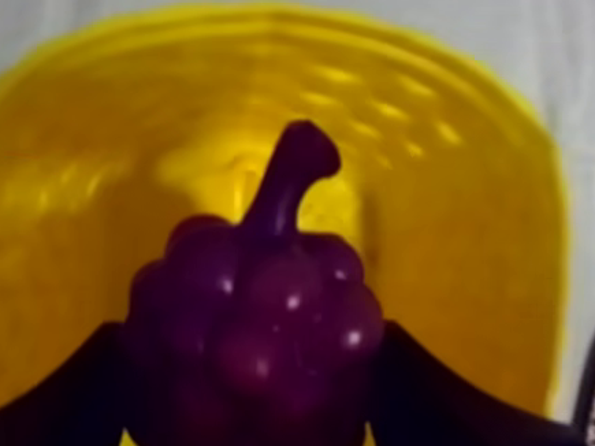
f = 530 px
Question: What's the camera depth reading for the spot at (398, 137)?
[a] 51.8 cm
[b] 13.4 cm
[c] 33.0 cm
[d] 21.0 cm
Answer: [d] 21.0 cm

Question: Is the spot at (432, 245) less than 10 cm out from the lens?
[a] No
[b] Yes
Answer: [a] No

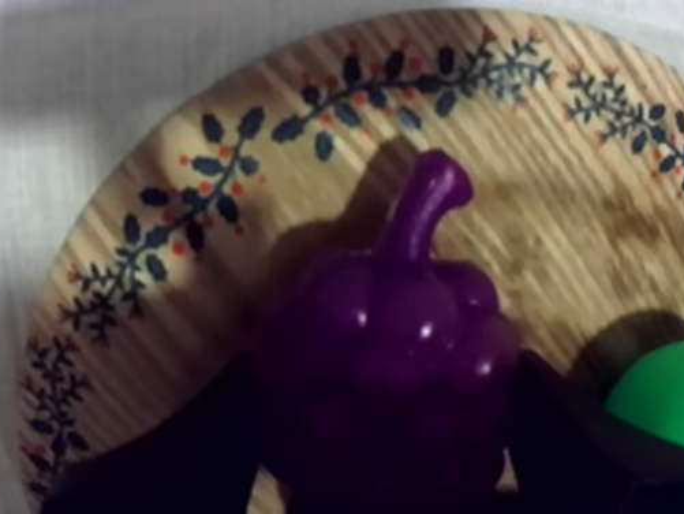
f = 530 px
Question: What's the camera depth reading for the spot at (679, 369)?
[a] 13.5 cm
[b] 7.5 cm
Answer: [a] 13.5 cm

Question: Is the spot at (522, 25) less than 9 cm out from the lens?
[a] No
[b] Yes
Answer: [a] No

